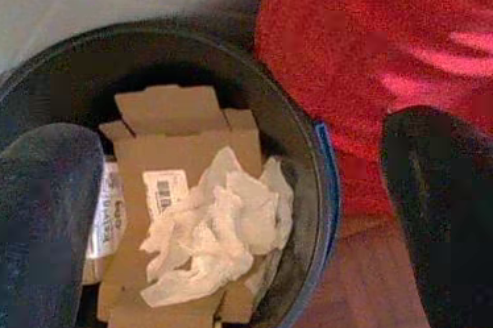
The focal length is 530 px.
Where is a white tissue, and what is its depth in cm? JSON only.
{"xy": [232, 219], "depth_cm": 53.8}
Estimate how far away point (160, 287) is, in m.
0.505
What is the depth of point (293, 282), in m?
0.452
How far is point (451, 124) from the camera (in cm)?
8.6
